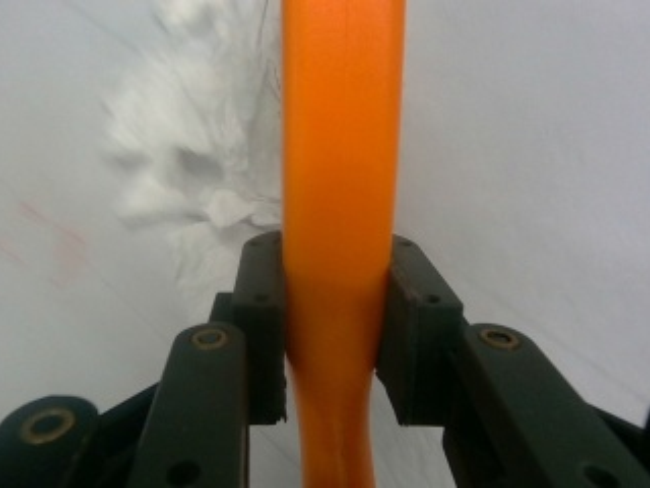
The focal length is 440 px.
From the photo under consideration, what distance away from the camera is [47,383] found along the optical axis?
17.7 centimetres

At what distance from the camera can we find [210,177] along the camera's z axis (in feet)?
0.599

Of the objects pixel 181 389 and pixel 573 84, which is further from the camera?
pixel 573 84

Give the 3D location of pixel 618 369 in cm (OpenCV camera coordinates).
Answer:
(9.5, 4.1, 15.2)

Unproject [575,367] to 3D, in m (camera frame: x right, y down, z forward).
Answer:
(0.083, 0.041, 0.154)

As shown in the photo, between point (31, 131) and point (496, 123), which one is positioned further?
point (31, 131)

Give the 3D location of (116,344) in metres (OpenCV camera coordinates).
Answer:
(-0.086, 0.042, 0.176)

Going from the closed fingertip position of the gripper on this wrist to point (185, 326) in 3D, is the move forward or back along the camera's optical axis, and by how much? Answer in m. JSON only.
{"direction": "forward", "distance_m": 0.061}

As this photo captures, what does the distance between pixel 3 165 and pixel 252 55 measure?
0.441ft

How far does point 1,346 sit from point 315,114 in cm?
18.9

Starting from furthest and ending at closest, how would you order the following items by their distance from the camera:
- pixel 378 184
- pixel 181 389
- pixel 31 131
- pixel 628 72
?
pixel 31 131 > pixel 628 72 > pixel 378 184 > pixel 181 389

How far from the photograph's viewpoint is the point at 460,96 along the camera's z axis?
178 mm

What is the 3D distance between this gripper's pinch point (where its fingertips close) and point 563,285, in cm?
9.4

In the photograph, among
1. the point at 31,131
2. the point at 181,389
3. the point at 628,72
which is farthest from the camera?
the point at 31,131

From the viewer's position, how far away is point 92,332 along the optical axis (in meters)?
0.179

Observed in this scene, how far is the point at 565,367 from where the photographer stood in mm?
154

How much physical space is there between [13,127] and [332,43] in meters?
0.206

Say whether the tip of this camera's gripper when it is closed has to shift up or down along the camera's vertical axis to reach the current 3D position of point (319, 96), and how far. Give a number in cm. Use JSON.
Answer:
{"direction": "up", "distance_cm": 3.3}

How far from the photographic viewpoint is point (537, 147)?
0.557 ft

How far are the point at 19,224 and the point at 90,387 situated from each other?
0.086 m

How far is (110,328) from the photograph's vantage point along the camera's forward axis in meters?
0.178

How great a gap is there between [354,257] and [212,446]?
46mm

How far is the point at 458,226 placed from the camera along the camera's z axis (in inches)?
6.61

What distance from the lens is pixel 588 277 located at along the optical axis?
158 mm

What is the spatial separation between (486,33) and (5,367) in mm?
247

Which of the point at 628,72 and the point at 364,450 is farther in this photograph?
the point at 628,72

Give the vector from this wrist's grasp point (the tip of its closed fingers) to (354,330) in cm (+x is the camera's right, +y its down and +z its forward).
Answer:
(0.7, 1.1, -2.4)
